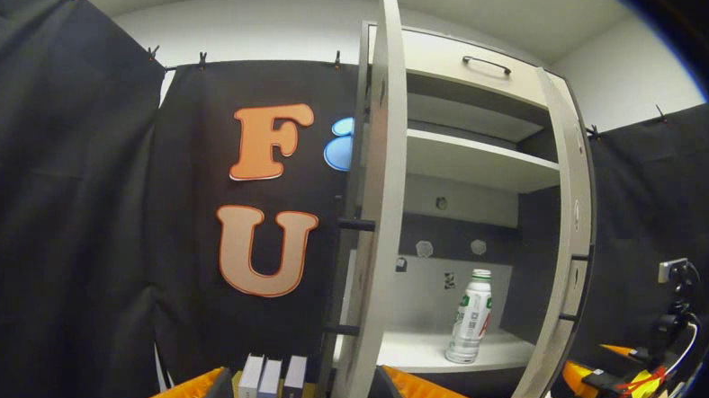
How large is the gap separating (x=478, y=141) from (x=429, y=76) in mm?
323

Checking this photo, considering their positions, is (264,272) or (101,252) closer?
(101,252)

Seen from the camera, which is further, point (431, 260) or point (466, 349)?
point (431, 260)

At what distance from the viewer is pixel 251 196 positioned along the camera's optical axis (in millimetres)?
856

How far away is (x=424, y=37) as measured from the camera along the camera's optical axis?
1.772 feet

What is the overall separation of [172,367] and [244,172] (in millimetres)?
823

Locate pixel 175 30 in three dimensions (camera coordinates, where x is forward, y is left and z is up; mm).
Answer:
(1008, 826, 1024)

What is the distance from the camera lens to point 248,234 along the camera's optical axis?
83.0cm

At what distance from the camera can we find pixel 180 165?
83.4 centimetres

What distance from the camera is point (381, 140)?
243mm

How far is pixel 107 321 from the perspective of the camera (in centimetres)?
51.7

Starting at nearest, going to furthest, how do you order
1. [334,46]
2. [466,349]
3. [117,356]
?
1. [466,349]
2. [117,356]
3. [334,46]

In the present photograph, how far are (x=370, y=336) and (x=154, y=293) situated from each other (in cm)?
86.7

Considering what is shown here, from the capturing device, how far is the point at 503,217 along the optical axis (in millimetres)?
756

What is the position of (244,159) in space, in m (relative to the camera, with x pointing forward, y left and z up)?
(0.877, 0.350, 0.153)

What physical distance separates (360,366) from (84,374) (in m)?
0.83

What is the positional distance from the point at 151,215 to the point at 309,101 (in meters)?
0.70

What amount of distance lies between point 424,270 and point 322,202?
37.9 cm

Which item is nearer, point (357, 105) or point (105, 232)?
point (357, 105)

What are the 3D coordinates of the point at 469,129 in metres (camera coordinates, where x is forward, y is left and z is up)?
(0.760, -0.331, 0.229)

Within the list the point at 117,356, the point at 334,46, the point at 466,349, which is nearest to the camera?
the point at 466,349

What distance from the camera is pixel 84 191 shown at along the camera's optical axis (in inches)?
19.95

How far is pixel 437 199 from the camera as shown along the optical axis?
0.77m
